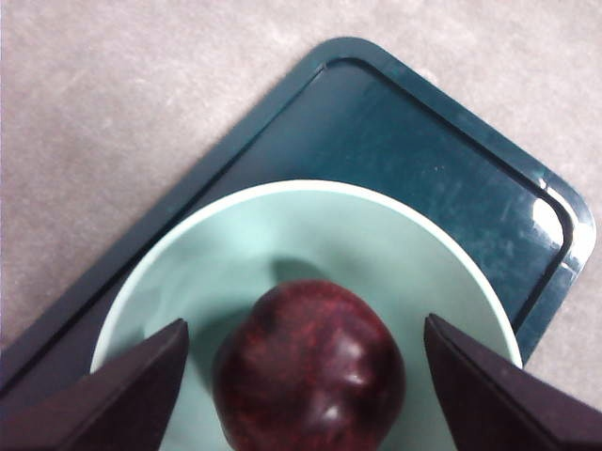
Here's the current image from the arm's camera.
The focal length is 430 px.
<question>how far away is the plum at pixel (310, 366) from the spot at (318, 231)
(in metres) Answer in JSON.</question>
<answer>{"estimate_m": 0.052}</answer>
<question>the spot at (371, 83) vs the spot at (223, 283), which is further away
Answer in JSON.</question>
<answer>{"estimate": "spot at (371, 83)"}</answer>
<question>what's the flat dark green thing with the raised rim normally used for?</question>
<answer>it's normally used for carrying or holding dishes and food.</answer>
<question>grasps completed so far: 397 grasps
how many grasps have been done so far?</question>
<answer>397 grasps have been completed so far.</answer>
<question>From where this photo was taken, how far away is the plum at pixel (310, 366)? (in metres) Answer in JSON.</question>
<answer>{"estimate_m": 0.120}</answer>
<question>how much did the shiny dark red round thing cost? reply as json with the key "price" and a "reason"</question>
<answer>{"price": null, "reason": "can't tell the price from a photo"}</answer>
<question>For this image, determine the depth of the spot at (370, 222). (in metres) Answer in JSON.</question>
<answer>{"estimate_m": 0.146}</answer>
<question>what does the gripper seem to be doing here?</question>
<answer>picking up or placing a fruit</answer>
